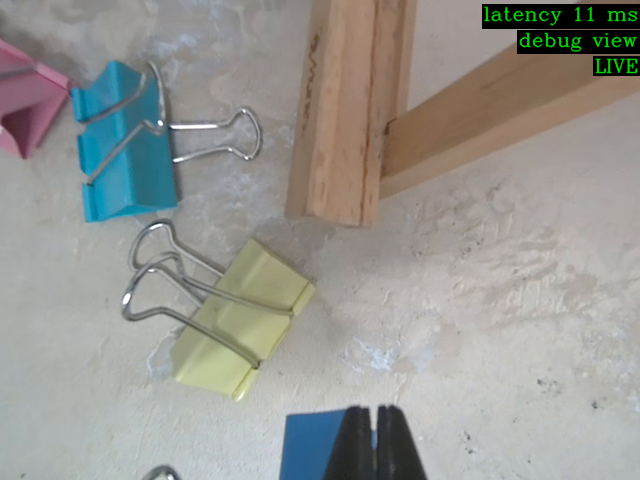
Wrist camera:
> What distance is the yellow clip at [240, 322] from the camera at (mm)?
177
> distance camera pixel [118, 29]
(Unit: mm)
185
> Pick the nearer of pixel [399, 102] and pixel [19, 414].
pixel [399, 102]
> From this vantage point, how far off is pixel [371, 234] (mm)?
186
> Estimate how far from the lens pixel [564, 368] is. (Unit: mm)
188
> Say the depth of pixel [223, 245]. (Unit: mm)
184
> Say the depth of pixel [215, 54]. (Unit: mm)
186
